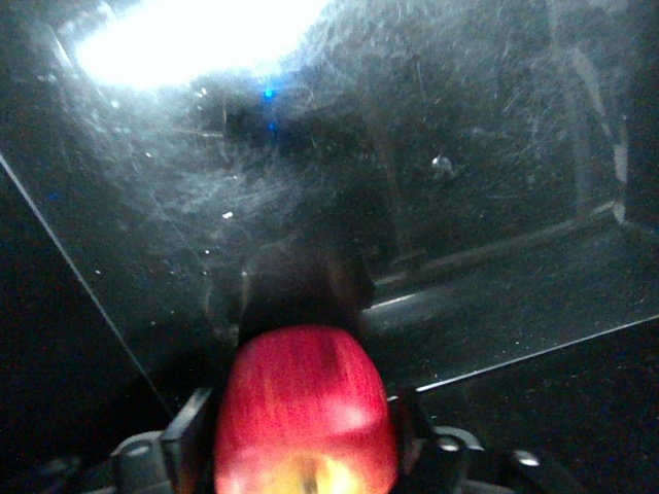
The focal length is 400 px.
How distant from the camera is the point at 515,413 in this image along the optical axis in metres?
0.195

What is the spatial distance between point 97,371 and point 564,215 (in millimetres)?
218

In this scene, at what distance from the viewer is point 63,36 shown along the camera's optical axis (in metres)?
0.125

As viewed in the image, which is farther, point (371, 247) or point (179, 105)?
point (371, 247)

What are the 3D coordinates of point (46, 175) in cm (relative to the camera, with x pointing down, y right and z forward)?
(-2.7, -10.2, 14.2)

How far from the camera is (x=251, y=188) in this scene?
152 mm

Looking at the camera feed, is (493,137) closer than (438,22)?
No

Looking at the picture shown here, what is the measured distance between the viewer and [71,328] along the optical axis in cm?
16.8

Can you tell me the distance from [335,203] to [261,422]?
0.273 feet

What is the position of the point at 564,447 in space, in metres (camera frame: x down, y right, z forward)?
(0.094, 0.111, 0.189)

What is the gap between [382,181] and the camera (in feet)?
0.512

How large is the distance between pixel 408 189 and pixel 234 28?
0.276ft

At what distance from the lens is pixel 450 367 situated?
198mm

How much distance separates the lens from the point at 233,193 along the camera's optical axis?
0.498ft

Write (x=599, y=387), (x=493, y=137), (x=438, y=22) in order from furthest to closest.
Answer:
(x=599, y=387) > (x=493, y=137) > (x=438, y=22)

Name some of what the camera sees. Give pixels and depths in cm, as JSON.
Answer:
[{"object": "small round red apple", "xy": [305, 412], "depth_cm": 12.6}]

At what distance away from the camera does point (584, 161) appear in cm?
16.3

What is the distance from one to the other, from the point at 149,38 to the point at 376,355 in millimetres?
156
